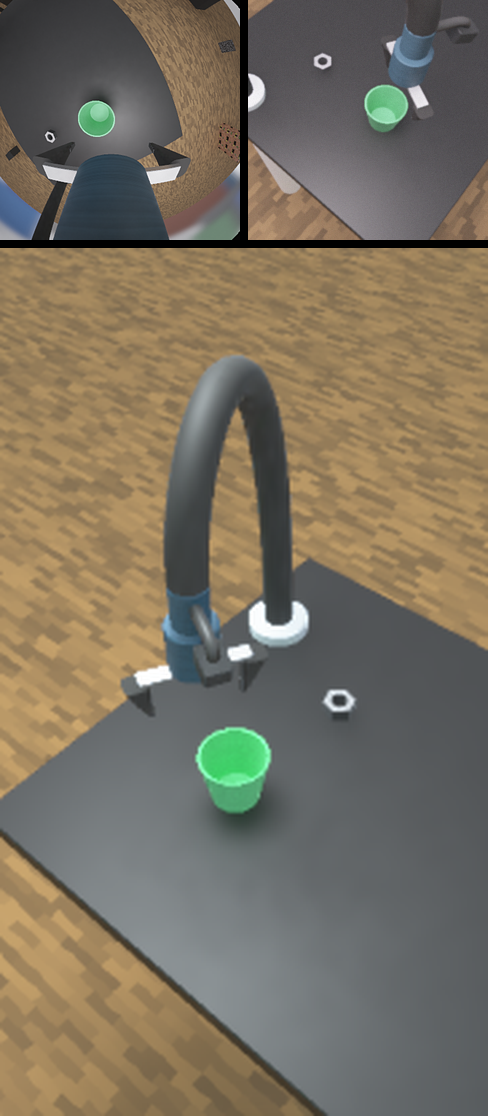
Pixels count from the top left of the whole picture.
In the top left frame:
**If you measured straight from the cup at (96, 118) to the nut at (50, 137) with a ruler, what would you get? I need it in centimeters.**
I get 19.4 centimeters.

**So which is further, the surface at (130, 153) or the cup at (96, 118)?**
The surface at (130, 153) is farther.

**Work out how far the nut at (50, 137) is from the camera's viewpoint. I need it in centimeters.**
The depth is 32.1 centimeters.

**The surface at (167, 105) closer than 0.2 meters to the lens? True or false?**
False.

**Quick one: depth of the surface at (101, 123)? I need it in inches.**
Roughly 12.2 inches.

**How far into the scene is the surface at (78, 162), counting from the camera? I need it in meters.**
Approximately 0.365 meters.

